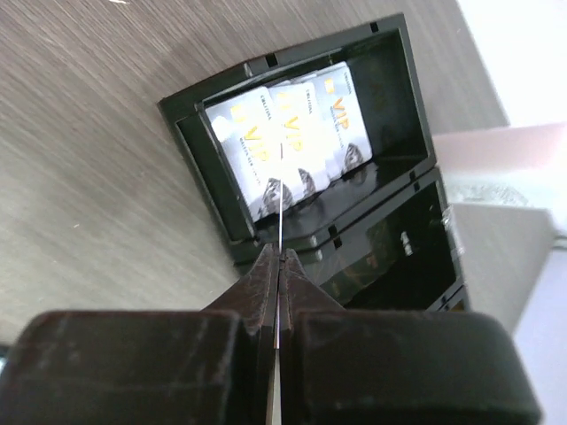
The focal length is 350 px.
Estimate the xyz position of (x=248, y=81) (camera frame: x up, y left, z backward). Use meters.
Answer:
(0.074, 0.020, -0.194)

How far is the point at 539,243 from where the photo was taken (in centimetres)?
58.6

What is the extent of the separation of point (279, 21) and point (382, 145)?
0.449ft

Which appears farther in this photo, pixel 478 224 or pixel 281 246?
pixel 478 224

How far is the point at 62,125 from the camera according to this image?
0.209m

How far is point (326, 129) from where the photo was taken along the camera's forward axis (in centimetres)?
29.0

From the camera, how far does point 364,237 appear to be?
1.105 feet

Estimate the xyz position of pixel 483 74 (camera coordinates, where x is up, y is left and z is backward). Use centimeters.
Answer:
(18.0, -26.0, -44.9)

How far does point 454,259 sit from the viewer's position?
1.019ft

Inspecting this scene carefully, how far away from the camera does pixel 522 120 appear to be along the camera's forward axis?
1.688 ft

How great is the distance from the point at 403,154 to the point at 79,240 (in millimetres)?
256

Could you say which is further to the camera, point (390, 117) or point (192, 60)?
point (390, 117)

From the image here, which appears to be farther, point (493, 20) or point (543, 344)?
point (543, 344)

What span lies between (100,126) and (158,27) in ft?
0.258

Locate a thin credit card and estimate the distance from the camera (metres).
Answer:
[280, 204], 0.268 metres

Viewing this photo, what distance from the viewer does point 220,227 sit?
247mm

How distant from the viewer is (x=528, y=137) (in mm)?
257

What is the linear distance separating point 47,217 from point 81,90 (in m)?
0.081
